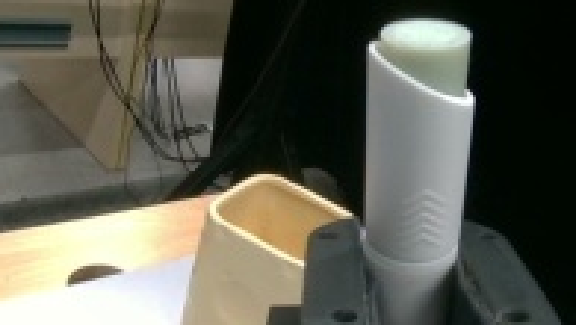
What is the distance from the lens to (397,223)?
0.090 meters

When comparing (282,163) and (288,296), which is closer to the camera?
(288,296)

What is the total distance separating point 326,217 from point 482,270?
33.3 cm

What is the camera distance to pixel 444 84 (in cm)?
8.3

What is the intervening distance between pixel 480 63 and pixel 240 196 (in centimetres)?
99.6

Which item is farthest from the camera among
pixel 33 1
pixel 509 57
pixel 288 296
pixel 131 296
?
pixel 33 1

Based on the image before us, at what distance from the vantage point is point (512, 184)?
49.73 inches

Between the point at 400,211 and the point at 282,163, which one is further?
the point at 282,163

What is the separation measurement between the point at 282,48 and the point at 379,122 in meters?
1.397

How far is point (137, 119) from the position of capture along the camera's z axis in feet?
5.735

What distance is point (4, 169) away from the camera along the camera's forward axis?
5.515 feet

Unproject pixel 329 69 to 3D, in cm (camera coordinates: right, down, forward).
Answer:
(10.3, -22.2, 158.1)

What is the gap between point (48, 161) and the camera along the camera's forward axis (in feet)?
5.821

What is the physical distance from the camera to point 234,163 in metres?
1.628

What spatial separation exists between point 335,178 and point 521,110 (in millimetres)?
545

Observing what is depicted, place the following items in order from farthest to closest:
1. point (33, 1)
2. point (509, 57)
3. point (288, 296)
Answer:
point (33, 1) → point (509, 57) → point (288, 296)

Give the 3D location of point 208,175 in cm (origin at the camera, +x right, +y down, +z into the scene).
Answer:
(-19.4, 3.6, 160.5)

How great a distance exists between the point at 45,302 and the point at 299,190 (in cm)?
18.5

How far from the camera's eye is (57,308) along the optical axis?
426 mm

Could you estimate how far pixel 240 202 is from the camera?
0.415 meters

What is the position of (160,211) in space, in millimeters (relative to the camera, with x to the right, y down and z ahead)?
(-116, 46, 596)

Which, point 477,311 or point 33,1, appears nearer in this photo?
point 477,311

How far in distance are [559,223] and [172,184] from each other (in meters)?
1.050
